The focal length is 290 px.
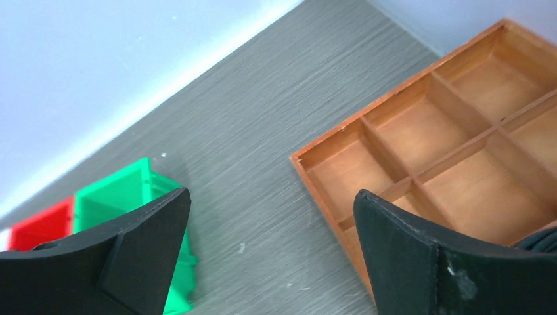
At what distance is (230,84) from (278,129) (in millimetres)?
131

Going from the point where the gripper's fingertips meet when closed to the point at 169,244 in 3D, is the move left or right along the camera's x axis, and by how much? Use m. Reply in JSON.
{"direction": "left", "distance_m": 0.043}

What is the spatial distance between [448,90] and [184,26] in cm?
38.9

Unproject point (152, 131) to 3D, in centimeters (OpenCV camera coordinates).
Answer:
(-20.8, -5.0, 47.9)

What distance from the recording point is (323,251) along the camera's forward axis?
30.5 centimetres

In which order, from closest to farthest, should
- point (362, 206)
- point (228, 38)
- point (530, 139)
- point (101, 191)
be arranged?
point (362, 206)
point (530, 139)
point (101, 191)
point (228, 38)

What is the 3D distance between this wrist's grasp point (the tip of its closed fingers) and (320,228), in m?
0.183

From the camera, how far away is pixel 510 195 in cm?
25.5

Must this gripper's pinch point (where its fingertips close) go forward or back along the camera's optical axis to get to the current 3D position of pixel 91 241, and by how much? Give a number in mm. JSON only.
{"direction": "back", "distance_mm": 70}

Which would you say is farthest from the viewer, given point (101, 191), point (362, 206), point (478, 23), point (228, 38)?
point (228, 38)

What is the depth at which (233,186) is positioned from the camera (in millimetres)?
376

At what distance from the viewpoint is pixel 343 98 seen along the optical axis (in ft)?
1.219

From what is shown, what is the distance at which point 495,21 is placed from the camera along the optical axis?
29.2cm

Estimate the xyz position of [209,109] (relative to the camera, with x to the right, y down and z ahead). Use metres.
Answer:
(-0.103, -0.081, 0.450)

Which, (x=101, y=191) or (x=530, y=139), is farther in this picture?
(x=101, y=191)

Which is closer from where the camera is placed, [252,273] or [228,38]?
[252,273]

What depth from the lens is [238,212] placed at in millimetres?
359

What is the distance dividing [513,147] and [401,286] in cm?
22.6

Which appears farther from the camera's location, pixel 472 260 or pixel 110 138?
pixel 110 138

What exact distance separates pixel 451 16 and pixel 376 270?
35.2 cm

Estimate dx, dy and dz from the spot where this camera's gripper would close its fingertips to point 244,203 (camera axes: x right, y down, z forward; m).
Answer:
(-0.036, 0.036, 0.211)

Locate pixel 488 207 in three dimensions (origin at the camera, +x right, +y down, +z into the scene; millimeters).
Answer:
(196, 42, 258)

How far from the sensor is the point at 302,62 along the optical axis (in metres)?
0.420

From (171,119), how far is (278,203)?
0.248 meters

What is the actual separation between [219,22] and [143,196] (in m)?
0.315

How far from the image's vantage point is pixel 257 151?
1.265ft

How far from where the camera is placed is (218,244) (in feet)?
1.152
